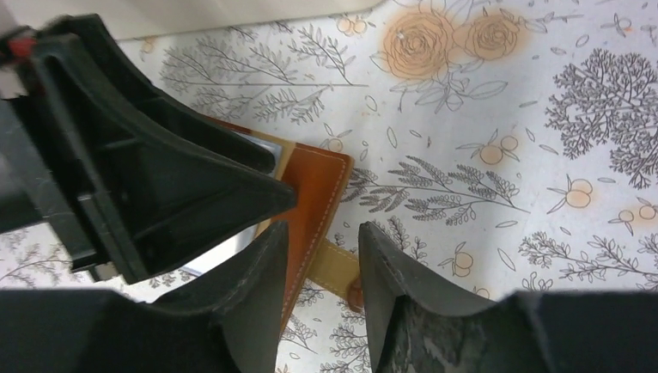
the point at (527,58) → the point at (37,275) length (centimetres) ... 37.8
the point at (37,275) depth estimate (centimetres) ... 28.9
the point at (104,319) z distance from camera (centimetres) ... 3.2
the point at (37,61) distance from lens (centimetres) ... 11.1
